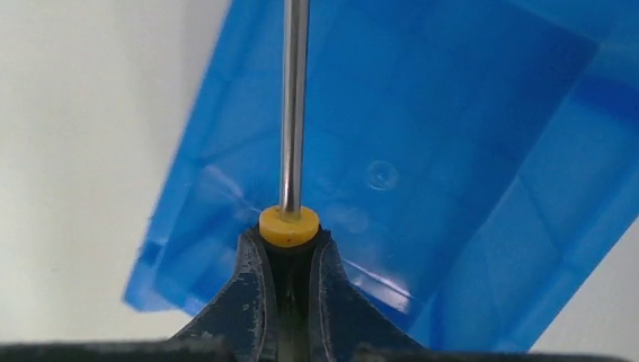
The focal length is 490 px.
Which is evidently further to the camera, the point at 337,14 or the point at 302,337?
the point at 337,14

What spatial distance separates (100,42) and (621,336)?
35.8cm

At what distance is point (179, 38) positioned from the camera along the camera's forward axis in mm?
293

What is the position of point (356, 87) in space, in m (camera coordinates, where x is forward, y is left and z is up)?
(0.276, -0.021, 0.053)

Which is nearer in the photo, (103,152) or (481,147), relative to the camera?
(481,147)

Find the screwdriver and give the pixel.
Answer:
(296,53)

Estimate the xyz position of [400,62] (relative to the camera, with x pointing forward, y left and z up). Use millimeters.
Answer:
(267, -44, 64)

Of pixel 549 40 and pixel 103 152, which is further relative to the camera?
pixel 103 152

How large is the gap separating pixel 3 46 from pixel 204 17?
0.511ft

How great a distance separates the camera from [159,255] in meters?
0.21

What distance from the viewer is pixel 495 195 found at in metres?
0.27

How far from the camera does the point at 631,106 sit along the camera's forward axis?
0.18m

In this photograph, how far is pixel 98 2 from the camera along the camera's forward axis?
300 millimetres

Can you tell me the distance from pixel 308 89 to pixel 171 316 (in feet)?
0.64

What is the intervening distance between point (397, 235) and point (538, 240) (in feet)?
0.35

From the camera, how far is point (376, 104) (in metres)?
0.28

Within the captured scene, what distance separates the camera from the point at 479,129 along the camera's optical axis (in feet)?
0.87

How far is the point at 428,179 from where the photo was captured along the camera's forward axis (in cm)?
28.0
